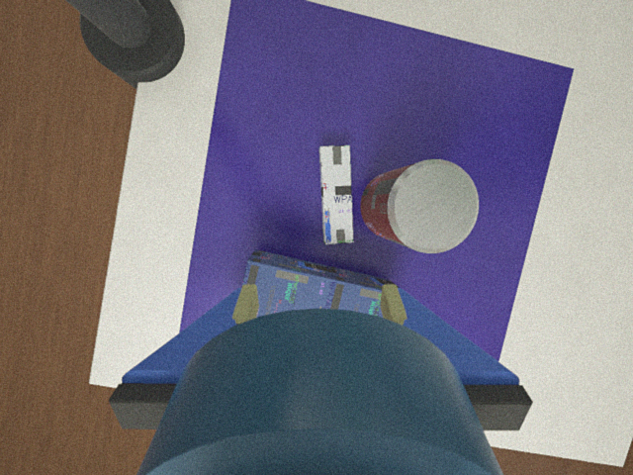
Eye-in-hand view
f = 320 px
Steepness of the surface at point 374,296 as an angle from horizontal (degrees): 0°
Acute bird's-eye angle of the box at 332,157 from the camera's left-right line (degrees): 87°
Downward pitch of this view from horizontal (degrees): 82°
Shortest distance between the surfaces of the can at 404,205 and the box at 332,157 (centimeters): 1.1 centimetres
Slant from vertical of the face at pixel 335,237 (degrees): 90°
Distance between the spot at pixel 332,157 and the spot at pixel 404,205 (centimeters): 11.2 centimetres
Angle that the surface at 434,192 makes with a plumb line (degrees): 90°
